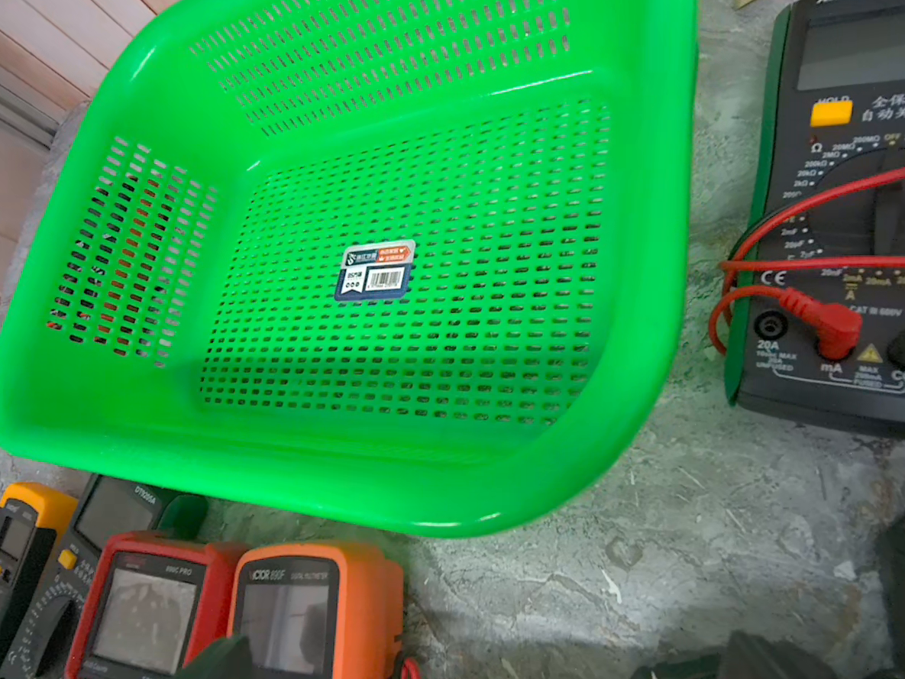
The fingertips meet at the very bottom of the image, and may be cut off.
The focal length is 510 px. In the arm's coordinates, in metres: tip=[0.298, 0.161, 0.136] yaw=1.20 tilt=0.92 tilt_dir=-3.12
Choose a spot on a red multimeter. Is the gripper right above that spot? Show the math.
Red multimeter: pixel (156, 609)
Where the gripper would land: (640, 626)
Error right in the picture ≈ -0.214 m
Error up in the picture ≈ 0.002 m
Picture right, in the arm's axes = (cos(yaw), sin(yaw)) = (cos(1.20), sin(1.20)) = (0.362, 0.932)
Picture up, in the arm's axes = (-sin(yaw), cos(yaw)) = (-0.932, 0.362)
Move = error right × picture right + error up × picture up = -0.214 × (0.362, 0.932) + 0.002 × (-0.932, 0.362) = (-0.079, -0.199) m
New position = tip + move = (0.298, 0.161) + (-0.079, -0.199) = (0.219, -0.038) m
Distance to move = √((-0.079)² + (-0.199)²) = 0.214 m
Lined up (within 0.02 m)? 0.214 ≥ 0.02, so no
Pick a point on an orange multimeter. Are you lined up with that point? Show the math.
Orange multimeter: pixel (319, 597)
Where the gripper would land: (640, 626)
Error right in the picture ≈ -0.119 m
Error up in the picture ≈ 0.008 m
Picture right, in the arm's axes = (cos(yaw), sin(yaw)) = (cos(1.20), sin(1.20)) = (0.362, 0.932)
Picture up, in the arm's axes = (-sin(yaw), cos(yaw)) = (-0.932, 0.362)
Move = error right × picture right + error up × picture up = -0.119 × (0.362, 0.932) + 0.008 × (-0.932, 0.362) = (-0.051, -0.108) m
New position = tip + move = (0.298, 0.161) + (-0.051, -0.108) = (0.247, 0.053) m
Distance to move = √((-0.051)² + (-0.108)²) = 0.119 m
Lined up (within 0.02 m)? 0.119 ≥ 0.02, so no
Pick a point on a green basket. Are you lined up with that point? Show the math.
Green basket: pixel (426, 85)
Where the gripper would land: (640, 626)
Error right in the picture ≈ -0.095 m
Error up in the picture ≈ 0.281 m
Picture right, in the arm's axes = (cos(yaw), sin(yaw)) = (cos(1.20), sin(1.20)) = (0.362, 0.932)
Picture up, in the arm's axes = (-sin(yaw), cos(yaw)) = (-0.932, 0.362)
Move = error right × picture right + error up × picture up = -0.095 × (0.362, 0.932) + 0.281 × (-0.932, 0.362) = (-0.296, 0.013) m
New position = tip + move = (0.298, 0.161) + (-0.296, 0.013) = (0.002, 0.174) m
Distance to move = √((-0.296)² + 0.013²) = 0.296 m
Lined up (within 0.02 m)? 0.296 ≥ 0.02, so no
